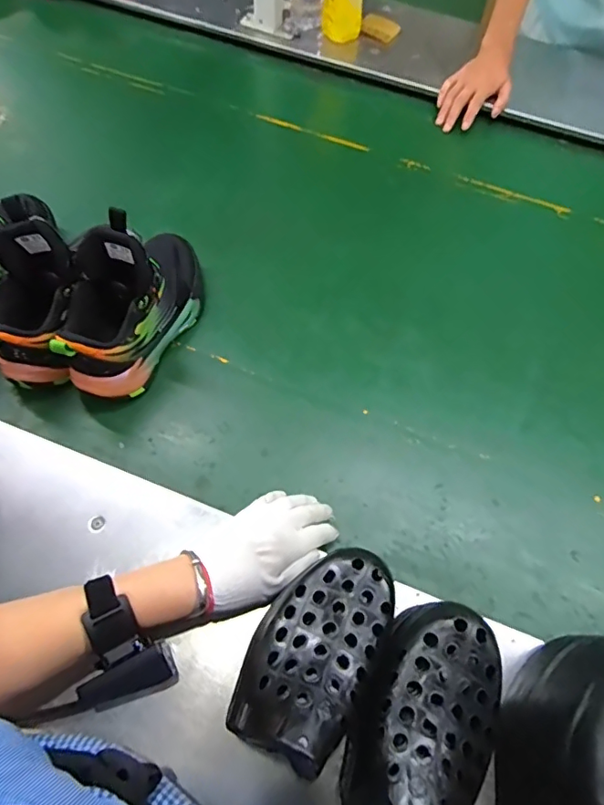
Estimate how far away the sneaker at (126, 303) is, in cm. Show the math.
Edges: (167, 233), (94, 396)
True size parallel to the image plane ≈ 20.2 cm
Size in the image = √((167 − 94)² + (396 − 233)²) = 179 px
Focal length ≈ 510 px
Depth = focal length × true size / size in the image = 510 × 20.2 / 179 = 57.6 cm
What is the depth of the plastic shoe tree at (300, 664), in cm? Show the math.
Edges: (356, 548), (269, 753)
True size parallel to the image plane ≈ 15.3 cm
Size in the image = √((356 − 269)² + (753 − 548)²) = 223 px
Depth = focal length × true size / size in the image = 510 × 15.3 / 223 = 35.0 cm
